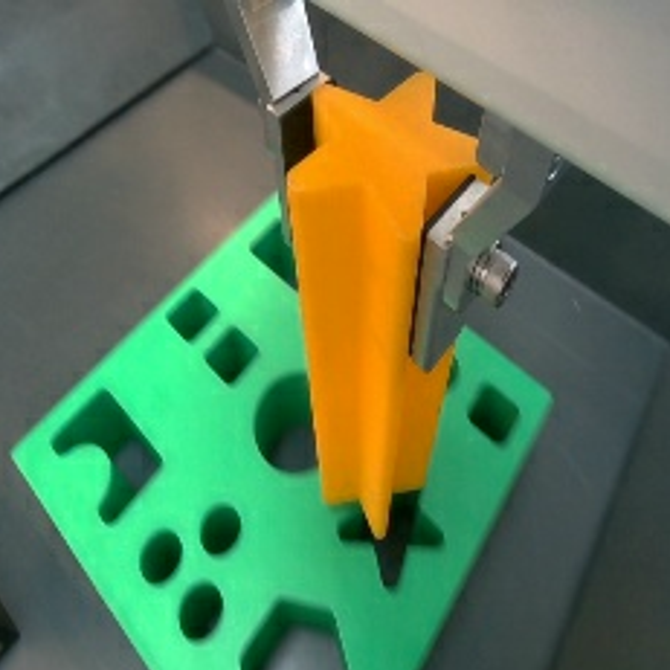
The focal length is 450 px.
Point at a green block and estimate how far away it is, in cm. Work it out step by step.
Pixel: (245, 529)
Endpoints: (94, 374), (448, 612)
Size in the image = √((448 - 94)² + (612 - 374)²) = 427 px
True size ≈ 23.2 cm
Depth = focal length · true size / size in the image = 450 · 23.2 / 427 = 24.4 cm
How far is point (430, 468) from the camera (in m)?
0.255
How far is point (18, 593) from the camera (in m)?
0.273
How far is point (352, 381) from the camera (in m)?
0.168
